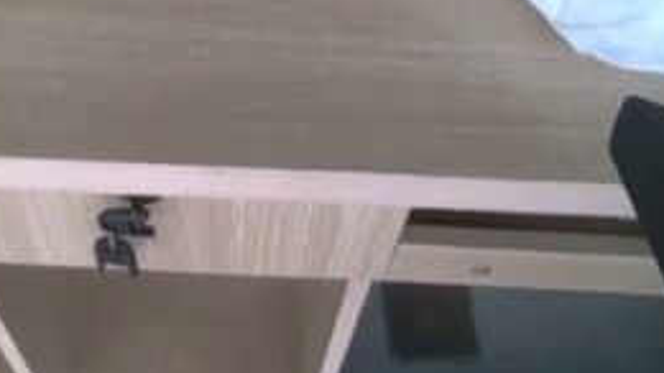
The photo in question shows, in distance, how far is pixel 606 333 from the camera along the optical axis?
1162 mm

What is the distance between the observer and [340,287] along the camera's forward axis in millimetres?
627

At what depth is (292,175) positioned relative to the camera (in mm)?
396

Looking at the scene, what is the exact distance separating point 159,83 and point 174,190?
5.5 centimetres

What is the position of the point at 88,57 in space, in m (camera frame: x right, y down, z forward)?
(-0.124, -0.065, 0.416)

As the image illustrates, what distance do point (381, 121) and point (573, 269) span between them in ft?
0.611

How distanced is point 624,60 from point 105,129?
26.2 cm

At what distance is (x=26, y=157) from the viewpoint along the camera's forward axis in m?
0.381

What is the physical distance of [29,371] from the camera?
2.422ft

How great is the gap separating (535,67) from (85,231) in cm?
25.5

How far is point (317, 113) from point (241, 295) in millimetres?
605

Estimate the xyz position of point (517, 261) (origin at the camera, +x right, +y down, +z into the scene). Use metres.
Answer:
(0.108, 0.045, 0.521)

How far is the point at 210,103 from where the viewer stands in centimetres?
41.0

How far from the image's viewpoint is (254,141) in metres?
0.401

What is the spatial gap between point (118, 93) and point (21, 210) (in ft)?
0.314

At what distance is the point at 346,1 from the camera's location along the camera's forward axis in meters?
0.458

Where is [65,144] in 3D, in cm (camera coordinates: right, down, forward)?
(-12.6, -1.9, 38.7)

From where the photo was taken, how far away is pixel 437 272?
20.99 inches
